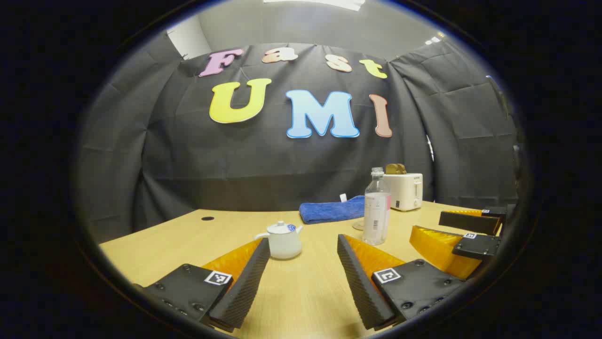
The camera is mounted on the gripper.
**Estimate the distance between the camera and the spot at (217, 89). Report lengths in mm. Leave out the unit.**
669

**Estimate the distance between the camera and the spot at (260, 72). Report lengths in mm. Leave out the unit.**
725

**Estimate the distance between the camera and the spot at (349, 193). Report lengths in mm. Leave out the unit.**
724

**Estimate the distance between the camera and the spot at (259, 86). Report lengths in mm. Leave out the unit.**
706

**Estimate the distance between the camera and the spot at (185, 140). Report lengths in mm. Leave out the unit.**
617

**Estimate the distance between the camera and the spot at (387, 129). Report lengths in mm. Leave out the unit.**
744

